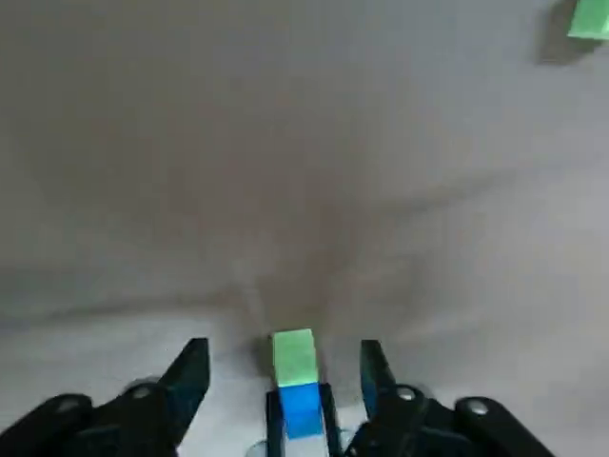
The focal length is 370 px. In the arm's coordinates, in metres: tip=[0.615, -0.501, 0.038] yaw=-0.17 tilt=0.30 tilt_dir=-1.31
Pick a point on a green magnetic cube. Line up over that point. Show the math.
Green magnetic cube: at (293, 356)
Where the gripper would land: (281, 305)
Gap right in the picture ~ 0.004 m
Gap up in the picture ~ -0.020 m
Picture right, in the arm's axes = (cos(yaw), sin(yaw)) = (cos(-0.17), sin(-0.17)) = (0.986, -0.169)
Picture up, in the arm's axes = (-sin(yaw), cos(yaw)) = (0.169, 0.986)
Move = gap right * picture right + gap up * picture up = 0.004 * (0.986, -0.169) + (-0.020) * (0.169, 0.986) = (0.001, -0.020) m
Target = tip + move = (0.615, -0.501) + (0.001, -0.020) = (0.616, -0.521) m
Distance to move = sqrt(0.001**2 + (-0.020)**2) = 0.02002 m
Lined up before moving (within 0.02 m)? 0.02002 >= 0.02, so no
